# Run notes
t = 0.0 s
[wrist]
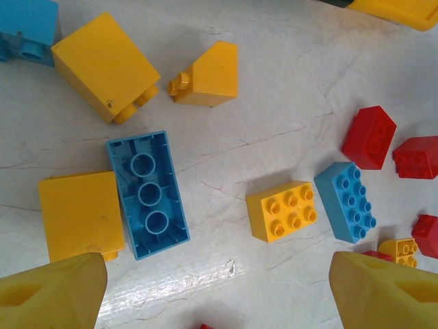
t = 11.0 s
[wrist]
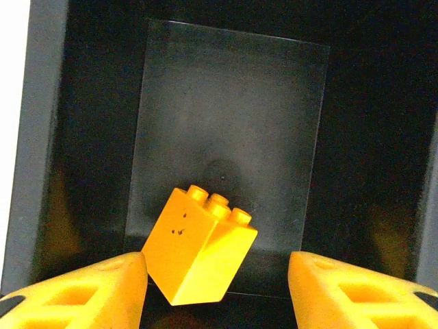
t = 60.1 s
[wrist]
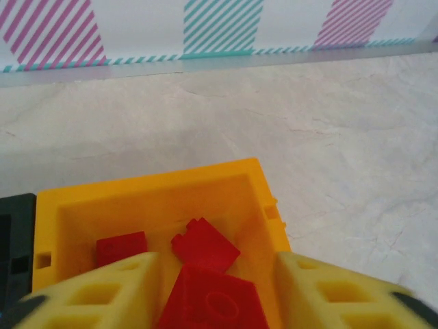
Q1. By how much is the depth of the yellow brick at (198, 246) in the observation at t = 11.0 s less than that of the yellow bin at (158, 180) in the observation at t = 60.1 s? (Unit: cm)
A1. 3.7 centimeters

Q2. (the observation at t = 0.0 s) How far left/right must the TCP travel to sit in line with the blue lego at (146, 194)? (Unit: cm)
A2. left 3.9 centimeters

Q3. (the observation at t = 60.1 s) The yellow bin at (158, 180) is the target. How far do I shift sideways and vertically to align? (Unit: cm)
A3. left 3.1 centimeters / up 0.1 centimeters

